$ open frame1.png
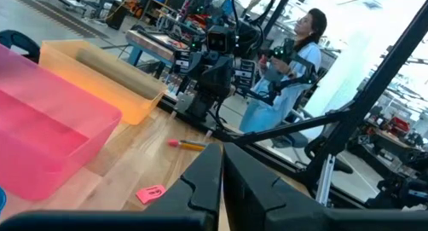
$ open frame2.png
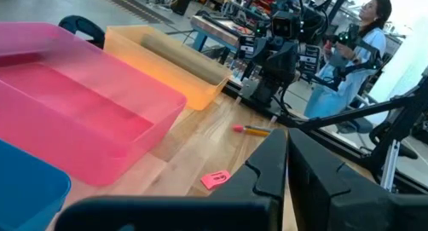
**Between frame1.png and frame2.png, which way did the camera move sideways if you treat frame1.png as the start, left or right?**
left

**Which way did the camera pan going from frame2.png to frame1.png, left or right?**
right

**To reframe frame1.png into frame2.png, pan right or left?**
left

